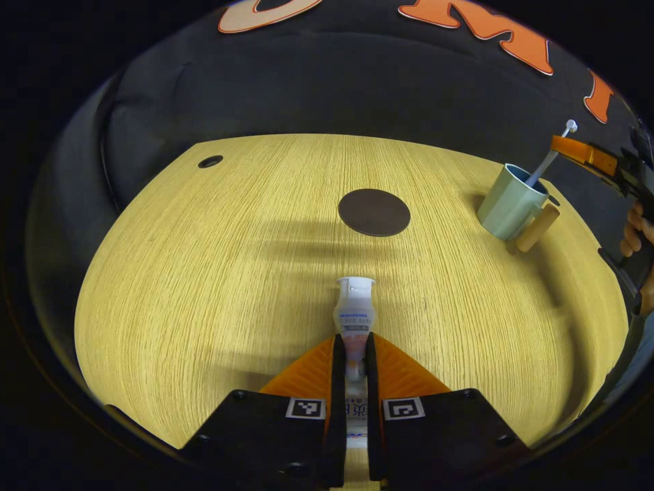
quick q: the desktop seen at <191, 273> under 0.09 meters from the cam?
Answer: No
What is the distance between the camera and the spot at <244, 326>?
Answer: Roughly 0.176 meters
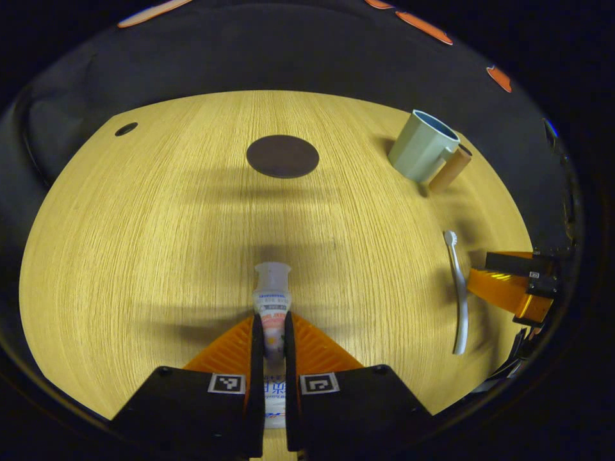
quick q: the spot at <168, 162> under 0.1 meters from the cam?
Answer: No
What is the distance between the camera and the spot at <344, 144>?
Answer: Roughly 0.271 meters
